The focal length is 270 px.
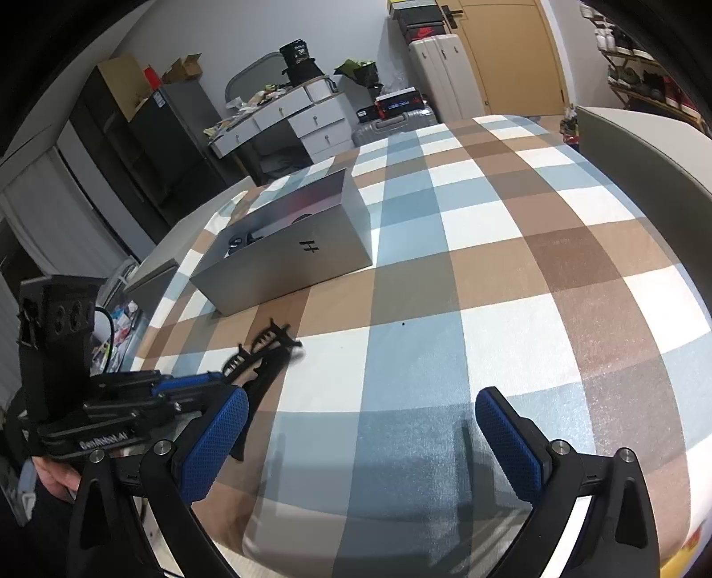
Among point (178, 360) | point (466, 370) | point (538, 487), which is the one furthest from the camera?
point (178, 360)

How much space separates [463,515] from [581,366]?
3.86 inches

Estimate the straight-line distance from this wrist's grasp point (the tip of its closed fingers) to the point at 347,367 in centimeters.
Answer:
5.0

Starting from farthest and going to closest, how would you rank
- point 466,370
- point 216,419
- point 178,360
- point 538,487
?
point 178,360, point 466,370, point 216,419, point 538,487

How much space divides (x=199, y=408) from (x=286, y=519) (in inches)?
3.47

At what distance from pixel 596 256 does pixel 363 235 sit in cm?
19.4

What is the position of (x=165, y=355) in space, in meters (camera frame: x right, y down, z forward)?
(-0.271, 0.064, 0.300)

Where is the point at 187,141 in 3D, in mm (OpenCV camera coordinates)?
(-1277, -1213, 1410)

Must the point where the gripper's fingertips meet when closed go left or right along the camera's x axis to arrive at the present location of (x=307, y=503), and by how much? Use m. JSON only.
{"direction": "left", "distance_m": 0.033}

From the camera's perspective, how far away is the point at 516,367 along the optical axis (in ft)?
0.429

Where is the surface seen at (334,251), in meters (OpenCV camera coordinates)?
(-0.024, -0.047, 0.226)

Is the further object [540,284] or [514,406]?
[540,284]

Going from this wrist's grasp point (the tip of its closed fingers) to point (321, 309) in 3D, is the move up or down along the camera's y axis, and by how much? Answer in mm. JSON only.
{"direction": "up", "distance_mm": 36}

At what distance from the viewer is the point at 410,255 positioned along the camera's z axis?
0.226 metres

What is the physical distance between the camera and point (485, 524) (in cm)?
8.6

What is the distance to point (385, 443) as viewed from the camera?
134 millimetres

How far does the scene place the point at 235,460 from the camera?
15.8 cm

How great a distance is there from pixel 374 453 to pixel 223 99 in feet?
8.404

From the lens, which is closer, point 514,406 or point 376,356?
point 514,406

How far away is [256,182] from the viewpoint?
1906 millimetres

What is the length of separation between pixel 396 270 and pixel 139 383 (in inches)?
8.95

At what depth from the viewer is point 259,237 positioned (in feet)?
0.994

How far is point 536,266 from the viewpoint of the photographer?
165 mm

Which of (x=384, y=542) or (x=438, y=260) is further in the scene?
(x=438, y=260)

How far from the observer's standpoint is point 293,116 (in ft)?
4.512

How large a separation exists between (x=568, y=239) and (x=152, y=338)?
0.555 meters

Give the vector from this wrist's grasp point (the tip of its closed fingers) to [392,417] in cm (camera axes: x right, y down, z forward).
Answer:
(1.5, 2.4, 1.4)
